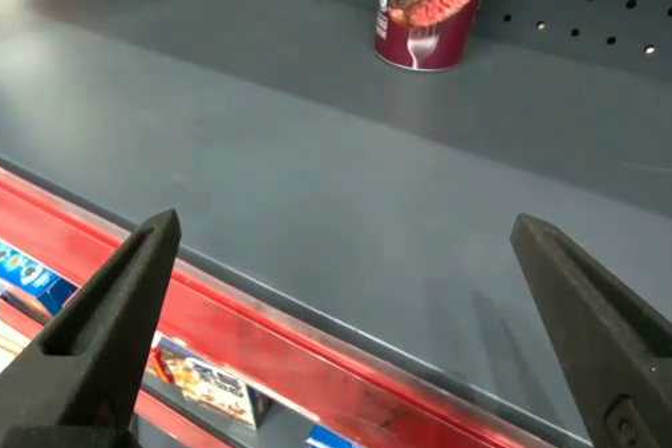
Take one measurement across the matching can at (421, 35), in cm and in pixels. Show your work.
True size ≈ 7.1 cm
Endpoints: (376, 35), (468, 35)
Size in pixels = 468 - 376 = 92 px
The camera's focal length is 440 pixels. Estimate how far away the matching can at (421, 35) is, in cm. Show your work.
Distance = focal length * true size / size in pixels = 440 * 7.1 / 92 = 34.0 cm
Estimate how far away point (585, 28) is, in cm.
37.1
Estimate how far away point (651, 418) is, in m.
0.072
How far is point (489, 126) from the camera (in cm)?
29.1
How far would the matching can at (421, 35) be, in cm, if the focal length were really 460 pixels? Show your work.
Distance = focal length * true size / size in pixels = 460 * 7.1 / 92 = 35.5 cm
